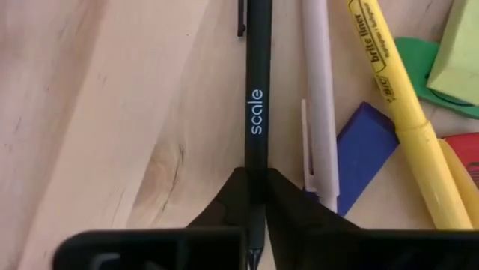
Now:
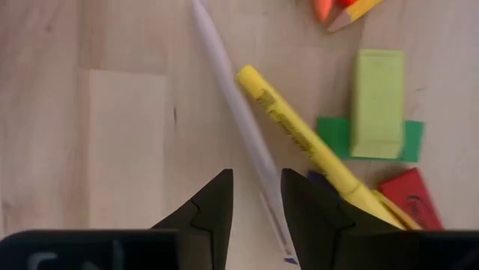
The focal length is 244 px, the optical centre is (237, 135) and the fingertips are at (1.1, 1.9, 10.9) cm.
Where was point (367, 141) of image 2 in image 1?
[455, 68]
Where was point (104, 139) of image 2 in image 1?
out of view
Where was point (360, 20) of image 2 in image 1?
out of view
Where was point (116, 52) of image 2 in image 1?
out of view
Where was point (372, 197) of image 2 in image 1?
[436, 143]
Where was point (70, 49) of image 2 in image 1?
out of view
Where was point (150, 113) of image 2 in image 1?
out of view
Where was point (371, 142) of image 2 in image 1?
[460, 70]
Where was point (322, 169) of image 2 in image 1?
[390, 91]
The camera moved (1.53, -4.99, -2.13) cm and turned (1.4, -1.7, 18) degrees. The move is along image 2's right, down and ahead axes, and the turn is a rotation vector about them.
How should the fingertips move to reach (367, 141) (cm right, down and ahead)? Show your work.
In image 1: (455, 68)
Lens distortion: small
Without the rotation = (455, 68) rotated by (-1.4, 1.7, -18) degrees = (435, 7)
Shift in y = 7 - 141 = -134 px
Pixels from centre = 7 - 135 = -128 px
Depth = (focal length × move down - pixels from centre × move ahead) / shift = (244 × (-4.99) - (-128) × (-2.13)) / (-134) = (-1217.56 - 272.64) / (-134) = -1490.2 / (-134) = 11.1 cm
Right of the camera = (x - centre x) × depth / focal length = (367 - 237) × 11.1 / 244 = 5.9 cm
Down from the camera = (y - centre y) × depth / focal length = (141 - 135) × 11.1 / 244 = 0.3 cm
From the fingertips = (right, down, depth) - fingertips = (5.9, 0.3, 11.1) - (1.1, 1.9, 10.9) = (4.8, -1.6, 0.2) cm
Between the fingers? maybe
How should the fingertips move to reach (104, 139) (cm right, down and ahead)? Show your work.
In image 1: out of view, so can't triangulate
Estimated depth ≈ 12.5 cm
Right of the camera = (x - centre x) × depth / focal length = (104 - 237) × 12.5 / 244 = -6.8 cm
Down from the camera = (y - centre y) × depth / focal length = (139 - 135) × 12.5 / 244 = 0.2 cm
From the fingertips = (right, down, depth) - fingertips = (-6.8, 0.2, 12.5) - (1.1, 1.9, 10.9) = (-7.9, -1.7, 1.6) cm
Between the fingers? no
